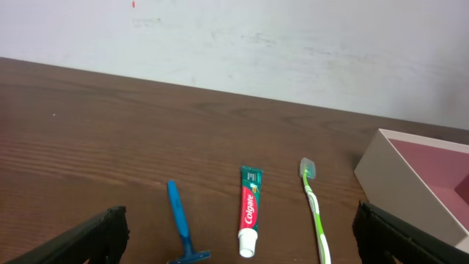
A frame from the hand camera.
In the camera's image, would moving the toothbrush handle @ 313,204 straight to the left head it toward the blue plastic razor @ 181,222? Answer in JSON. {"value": "yes"}
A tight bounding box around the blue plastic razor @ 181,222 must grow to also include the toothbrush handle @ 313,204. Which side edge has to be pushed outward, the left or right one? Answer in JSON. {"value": "right"}
